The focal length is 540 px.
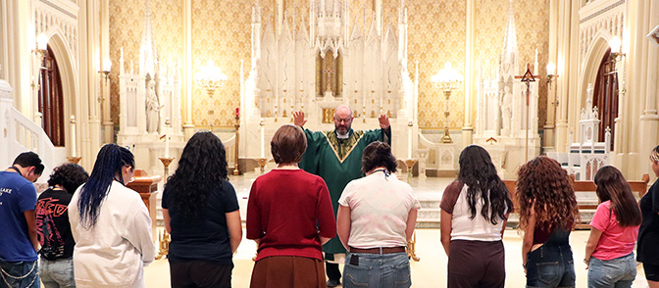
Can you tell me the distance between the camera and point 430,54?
14221 millimetres

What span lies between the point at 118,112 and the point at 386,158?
10998 mm

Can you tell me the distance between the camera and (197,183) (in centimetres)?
254

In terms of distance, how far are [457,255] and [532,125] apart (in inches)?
396

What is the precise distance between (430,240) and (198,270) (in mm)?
4893

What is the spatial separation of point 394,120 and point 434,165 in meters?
1.62

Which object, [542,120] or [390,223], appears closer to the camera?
[390,223]

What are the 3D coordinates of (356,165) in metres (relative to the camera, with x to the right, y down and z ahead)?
(0.23, 0.18, 4.60)

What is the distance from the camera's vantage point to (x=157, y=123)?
1215 cm

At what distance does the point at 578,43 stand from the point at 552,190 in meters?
10.1

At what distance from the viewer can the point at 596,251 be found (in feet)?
10.6

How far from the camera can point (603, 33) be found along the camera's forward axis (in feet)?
34.8

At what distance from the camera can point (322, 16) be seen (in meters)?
12.9

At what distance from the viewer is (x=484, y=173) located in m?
2.79

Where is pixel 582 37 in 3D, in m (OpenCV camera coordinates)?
(5.40, -2.28, 11.70)

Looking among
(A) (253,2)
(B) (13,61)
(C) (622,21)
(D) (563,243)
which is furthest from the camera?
(A) (253,2)

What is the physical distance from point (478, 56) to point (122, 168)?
12317mm

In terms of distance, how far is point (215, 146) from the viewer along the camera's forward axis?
2617mm

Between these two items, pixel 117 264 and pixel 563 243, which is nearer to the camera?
pixel 117 264

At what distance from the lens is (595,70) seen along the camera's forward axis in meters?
11.4

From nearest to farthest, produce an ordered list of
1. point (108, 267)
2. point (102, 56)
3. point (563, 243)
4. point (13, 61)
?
1. point (108, 267)
2. point (563, 243)
3. point (13, 61)
4. point (102, 56)

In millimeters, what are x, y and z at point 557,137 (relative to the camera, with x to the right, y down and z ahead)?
(5062, -142, 12141)

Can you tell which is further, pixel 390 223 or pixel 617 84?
pixel 617 84
